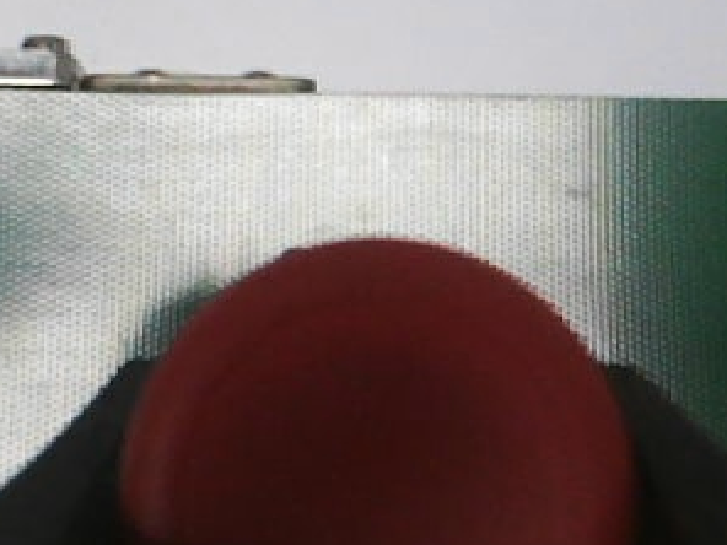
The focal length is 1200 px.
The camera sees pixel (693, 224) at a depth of 16.6 cm.
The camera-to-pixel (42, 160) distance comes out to 16.4 cm.
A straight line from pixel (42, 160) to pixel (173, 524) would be 8.1 cm long.
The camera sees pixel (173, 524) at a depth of 9.6 cm.
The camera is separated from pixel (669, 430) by 10.7 cm.
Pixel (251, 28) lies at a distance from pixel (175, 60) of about 1.6 cm.
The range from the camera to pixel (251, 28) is 23.7 cm.
